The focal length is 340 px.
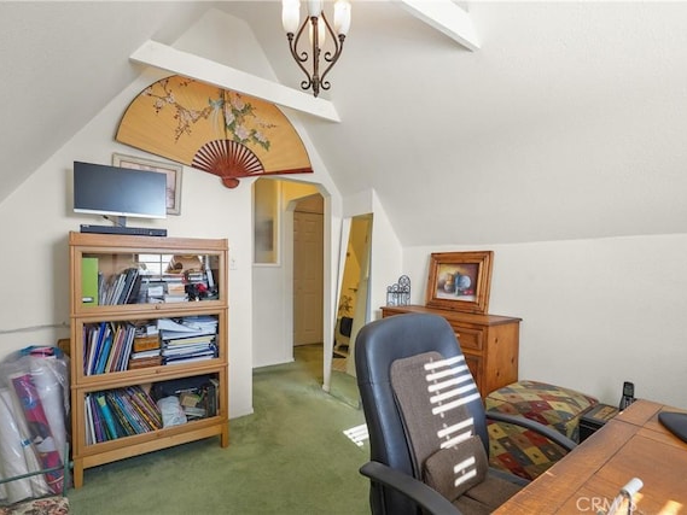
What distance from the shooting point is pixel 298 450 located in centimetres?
232

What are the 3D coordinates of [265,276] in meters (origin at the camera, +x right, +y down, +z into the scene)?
(-0.98, 0.24, 4.20)

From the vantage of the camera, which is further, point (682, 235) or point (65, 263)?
point (65, 263)

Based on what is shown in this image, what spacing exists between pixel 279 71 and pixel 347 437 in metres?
2.99

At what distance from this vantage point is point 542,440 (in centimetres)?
173

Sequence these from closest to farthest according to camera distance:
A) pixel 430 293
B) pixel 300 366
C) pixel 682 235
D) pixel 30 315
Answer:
pixel 682 235 → pixel 30 315 → pixel 430 293 → pixel 300 366

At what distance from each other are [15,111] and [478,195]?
2.44 m

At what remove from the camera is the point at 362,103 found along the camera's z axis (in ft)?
8.08

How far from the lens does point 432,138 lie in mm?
2273

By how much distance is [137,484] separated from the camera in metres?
1.93

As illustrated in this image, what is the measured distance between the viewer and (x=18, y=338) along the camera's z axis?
6.68ft

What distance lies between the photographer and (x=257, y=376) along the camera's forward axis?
148 inches

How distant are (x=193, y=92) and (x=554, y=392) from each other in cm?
315

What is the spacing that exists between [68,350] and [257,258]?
7.49 ft

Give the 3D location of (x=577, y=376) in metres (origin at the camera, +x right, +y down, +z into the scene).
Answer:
(1.40, 0.72, 2.08)

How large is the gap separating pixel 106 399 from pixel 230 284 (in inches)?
44.5

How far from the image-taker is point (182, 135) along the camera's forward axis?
8.21ft

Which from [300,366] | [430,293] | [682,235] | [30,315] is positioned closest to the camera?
[682,235]

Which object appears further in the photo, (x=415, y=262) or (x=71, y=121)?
(x=415, y=262)

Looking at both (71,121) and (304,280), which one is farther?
(304,280)

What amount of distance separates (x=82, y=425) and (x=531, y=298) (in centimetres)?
286

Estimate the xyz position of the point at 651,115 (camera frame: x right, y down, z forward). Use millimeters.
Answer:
(1301, -603, 1474)

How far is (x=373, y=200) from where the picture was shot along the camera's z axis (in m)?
3.07
